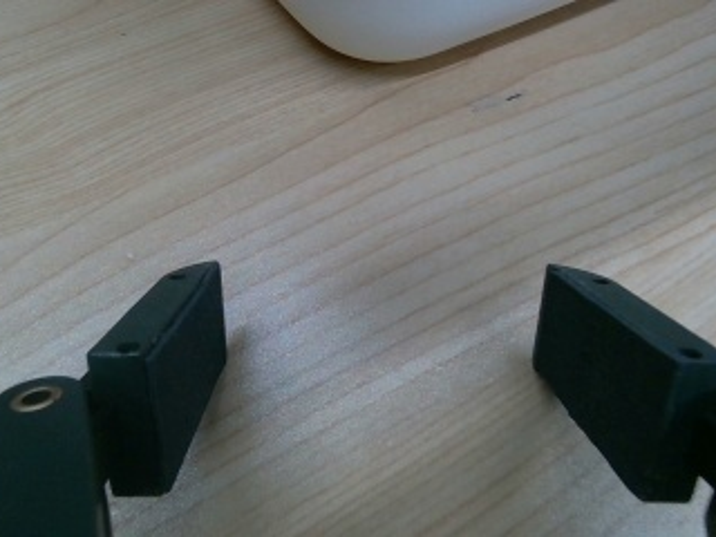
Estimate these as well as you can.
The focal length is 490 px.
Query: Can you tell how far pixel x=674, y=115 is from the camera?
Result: 15 cm
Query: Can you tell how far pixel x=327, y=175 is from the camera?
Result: 13 cm
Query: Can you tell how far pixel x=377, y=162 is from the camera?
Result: 13 cm
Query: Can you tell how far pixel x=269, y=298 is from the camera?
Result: 11 cm
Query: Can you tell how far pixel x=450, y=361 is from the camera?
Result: 11 cm
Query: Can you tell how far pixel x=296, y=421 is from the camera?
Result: 10 cm
